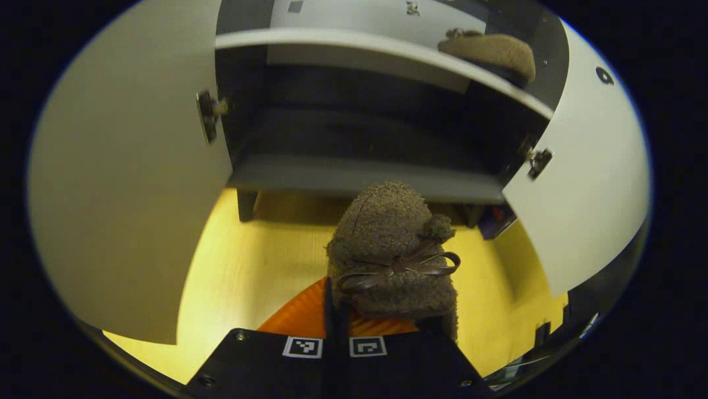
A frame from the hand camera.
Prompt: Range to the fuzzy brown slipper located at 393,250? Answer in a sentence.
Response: From the lens, the fuzzy brown slipper located at 393,250 is about 12.8 cm away.

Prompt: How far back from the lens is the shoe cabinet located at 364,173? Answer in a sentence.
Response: The shoe cabinet located at 364,173 appears at a camera distance of 29.9 cm.

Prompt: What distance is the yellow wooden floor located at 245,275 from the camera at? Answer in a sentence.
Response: In this image, the depth of the yellow wooden floor located at 245,275 is roughly 27.7 cm.

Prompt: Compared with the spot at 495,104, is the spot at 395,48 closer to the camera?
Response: Yep

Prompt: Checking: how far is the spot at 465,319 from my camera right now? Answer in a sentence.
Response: The spot at 465,319 is at a depth of 28.9 cm.

